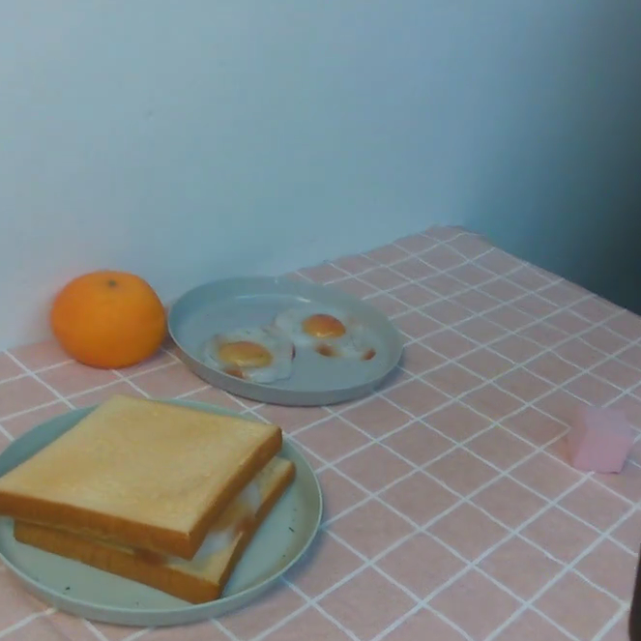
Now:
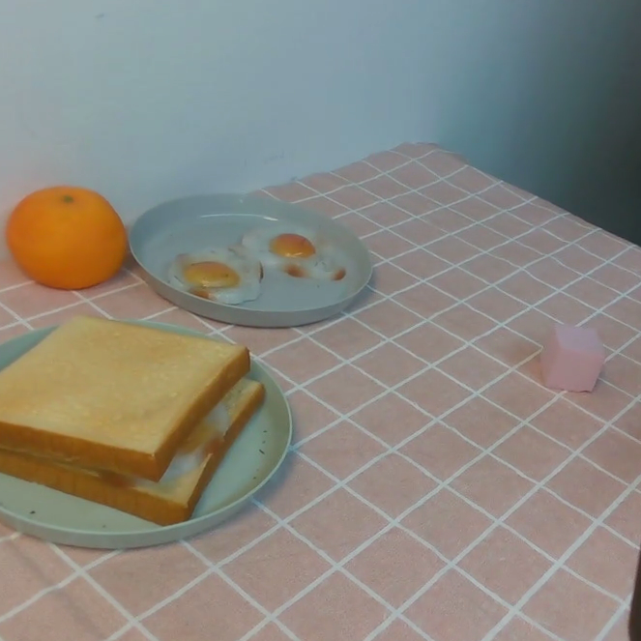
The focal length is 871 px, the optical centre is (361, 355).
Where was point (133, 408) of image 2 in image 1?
[168, 486]
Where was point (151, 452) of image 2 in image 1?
[185, 531]
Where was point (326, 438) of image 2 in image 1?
[355, 516]
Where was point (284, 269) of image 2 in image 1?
[316, 348]
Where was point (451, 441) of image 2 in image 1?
[479, 521]
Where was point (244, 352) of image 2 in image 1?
[276, 432]
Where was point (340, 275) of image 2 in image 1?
[370, 354]
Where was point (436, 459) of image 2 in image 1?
[464, 539]
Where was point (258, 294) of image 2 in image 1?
[290, 373]
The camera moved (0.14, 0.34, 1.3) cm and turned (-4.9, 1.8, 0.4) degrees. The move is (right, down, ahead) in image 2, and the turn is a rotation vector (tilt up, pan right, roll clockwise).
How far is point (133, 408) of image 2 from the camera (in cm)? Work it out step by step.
Same point in image 1: (168, 486)
Lens distortion: small
With the camera's turn undone = (168, 486) rotated by (4.9, -1.8, -0.4) degrees = (142, 413)
Shift in x = 142 - 133 = 9 px, too small to triangulate
Depth by eye: about 46.0 cm
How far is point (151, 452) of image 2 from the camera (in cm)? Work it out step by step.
Same point in image 1: (185, 531)
Lens distortion: small
With the camera's turn undone = (185, 531) rotated by (4.9, -1.8, -0.4) degrees = (160, 457)
Shift in x = 160 - 151 = 9 px, too small to triangulate
Depth by eye: about 43.0 cm
